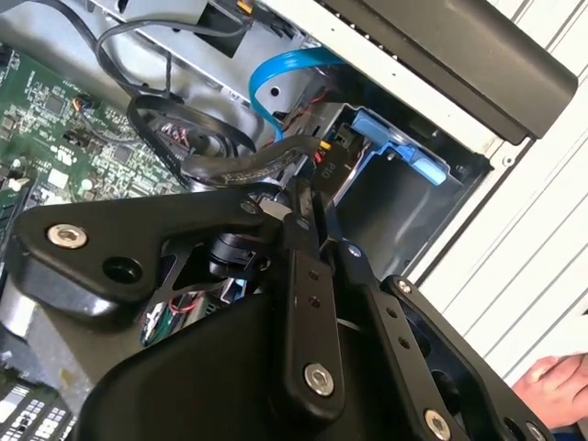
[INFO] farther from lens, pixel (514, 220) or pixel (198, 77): pixel (514, 220)
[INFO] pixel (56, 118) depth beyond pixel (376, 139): 12 centimetres
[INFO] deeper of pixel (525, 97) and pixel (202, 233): pixel (525, 97)
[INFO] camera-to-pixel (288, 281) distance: 9 centimetres
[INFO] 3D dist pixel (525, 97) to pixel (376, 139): 6 centimetres
